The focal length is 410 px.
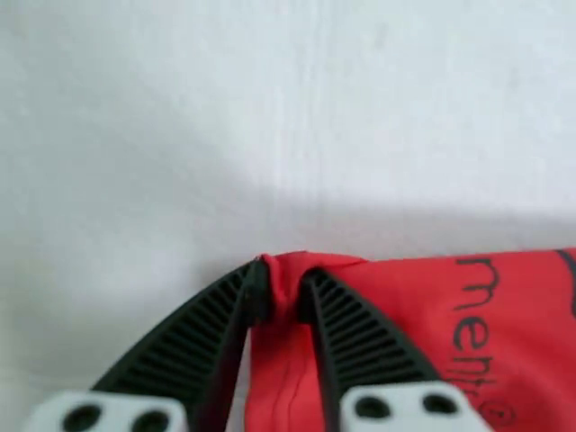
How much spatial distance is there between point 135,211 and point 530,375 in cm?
15.0

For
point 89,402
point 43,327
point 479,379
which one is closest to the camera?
point 89,402

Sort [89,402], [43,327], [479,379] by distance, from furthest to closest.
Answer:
1. [43,327]
2. [479,379]
3. [89,402]

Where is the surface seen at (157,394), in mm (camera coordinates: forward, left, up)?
(80, 26, -35)

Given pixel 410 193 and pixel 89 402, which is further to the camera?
pixel 410 193

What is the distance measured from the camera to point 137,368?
0.085 meters

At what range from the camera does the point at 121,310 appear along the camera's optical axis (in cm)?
16.7

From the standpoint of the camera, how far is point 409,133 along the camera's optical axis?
0.487ft

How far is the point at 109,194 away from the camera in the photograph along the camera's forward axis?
0.160 meters

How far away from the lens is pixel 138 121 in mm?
155

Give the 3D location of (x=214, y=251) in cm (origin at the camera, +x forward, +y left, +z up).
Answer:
(16.0, 2.9, -1.4)

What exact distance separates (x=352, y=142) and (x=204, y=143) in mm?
56

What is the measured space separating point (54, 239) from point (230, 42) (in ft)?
0.344

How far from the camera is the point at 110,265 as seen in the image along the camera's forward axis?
165 mm

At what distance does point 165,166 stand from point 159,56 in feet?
0.133

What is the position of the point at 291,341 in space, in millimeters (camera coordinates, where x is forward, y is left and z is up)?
(139, -1, -43)

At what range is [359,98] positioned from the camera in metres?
0.148

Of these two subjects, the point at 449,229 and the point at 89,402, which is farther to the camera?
the point at 449,229

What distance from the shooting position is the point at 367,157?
5.93 inches

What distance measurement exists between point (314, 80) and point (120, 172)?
82 mm

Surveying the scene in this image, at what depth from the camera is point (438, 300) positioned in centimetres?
13.1

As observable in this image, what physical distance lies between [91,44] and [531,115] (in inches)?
6.38
